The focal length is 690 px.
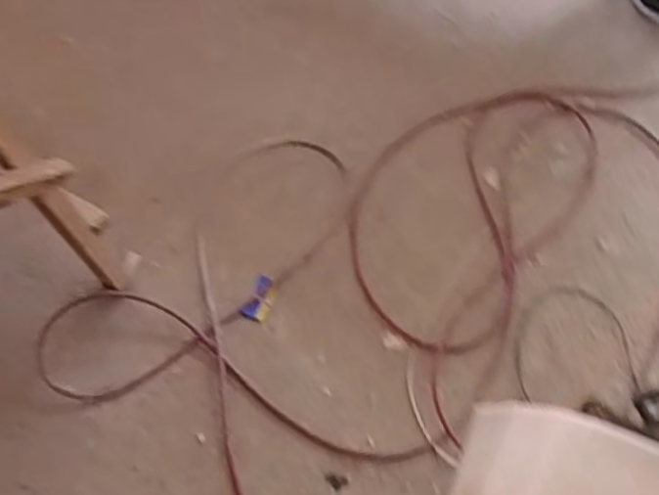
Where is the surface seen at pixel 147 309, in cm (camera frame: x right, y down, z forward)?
(-40.9, 13.9, 154.6)

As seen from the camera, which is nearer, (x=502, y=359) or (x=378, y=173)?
(x=502, y=359)

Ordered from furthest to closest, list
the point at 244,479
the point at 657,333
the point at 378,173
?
the point at 378,173 > the point at 657,333 > the point at 244,479

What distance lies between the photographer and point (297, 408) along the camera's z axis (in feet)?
4.87

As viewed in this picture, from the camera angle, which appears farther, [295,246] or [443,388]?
[295,246]

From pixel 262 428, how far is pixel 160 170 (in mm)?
705

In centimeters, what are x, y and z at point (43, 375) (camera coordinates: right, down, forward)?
(-62.3, 27.8, 150.3)

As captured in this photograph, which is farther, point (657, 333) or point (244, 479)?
point (657, 333)

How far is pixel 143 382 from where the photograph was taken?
148.8 centimetres

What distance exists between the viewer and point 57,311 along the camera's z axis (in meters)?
1.54

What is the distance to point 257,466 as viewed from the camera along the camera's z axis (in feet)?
4.69

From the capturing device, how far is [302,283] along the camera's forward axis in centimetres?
162.3

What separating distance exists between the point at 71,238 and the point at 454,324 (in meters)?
0.84

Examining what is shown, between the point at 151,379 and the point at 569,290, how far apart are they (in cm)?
98.2

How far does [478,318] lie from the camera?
1573 mm

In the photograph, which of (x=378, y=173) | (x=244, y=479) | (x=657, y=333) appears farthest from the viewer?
(x=378, y=173)

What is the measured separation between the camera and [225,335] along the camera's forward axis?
5.092ft

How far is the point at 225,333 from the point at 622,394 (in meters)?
0.88

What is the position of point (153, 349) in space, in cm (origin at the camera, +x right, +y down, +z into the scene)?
(-38.8, 22.5, 151.7)

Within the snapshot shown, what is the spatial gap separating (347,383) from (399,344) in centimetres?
14.6

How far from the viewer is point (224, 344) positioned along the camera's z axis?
1550 millimetres

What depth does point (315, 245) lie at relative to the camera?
1.67 metres

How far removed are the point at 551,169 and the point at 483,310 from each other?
0.46 metres
